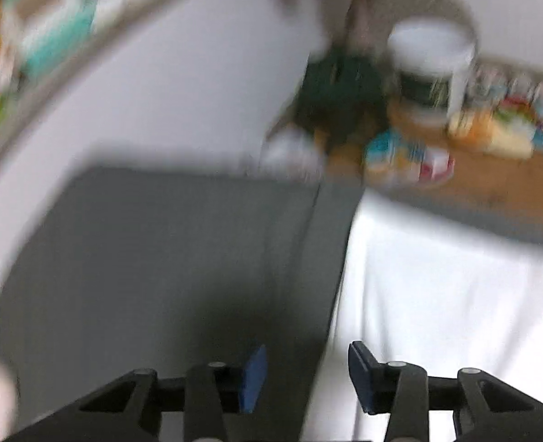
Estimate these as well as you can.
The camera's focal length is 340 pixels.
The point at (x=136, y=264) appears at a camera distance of 0.341 meters.
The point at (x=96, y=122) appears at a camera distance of 0.542 meters.
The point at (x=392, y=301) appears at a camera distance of 0.231 meters.
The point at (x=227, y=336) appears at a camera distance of 0.262 meters.
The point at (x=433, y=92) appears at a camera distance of 0.870 meters.
